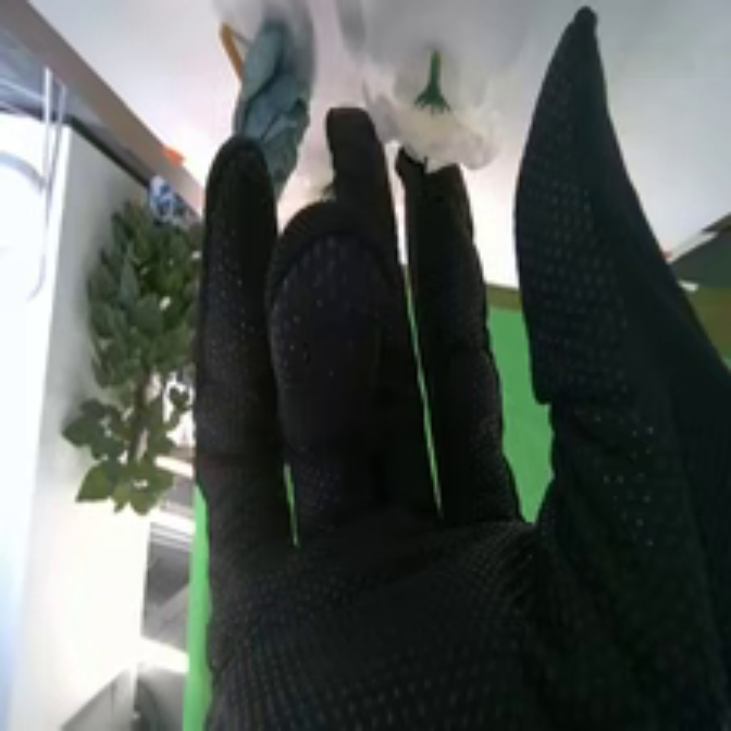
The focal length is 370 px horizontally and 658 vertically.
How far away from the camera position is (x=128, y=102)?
0.180 metres

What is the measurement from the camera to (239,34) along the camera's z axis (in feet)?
0.464

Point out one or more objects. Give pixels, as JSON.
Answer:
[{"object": "white flower", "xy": [442, 132]}, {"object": "blue-grey flower", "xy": [275, 106]}]
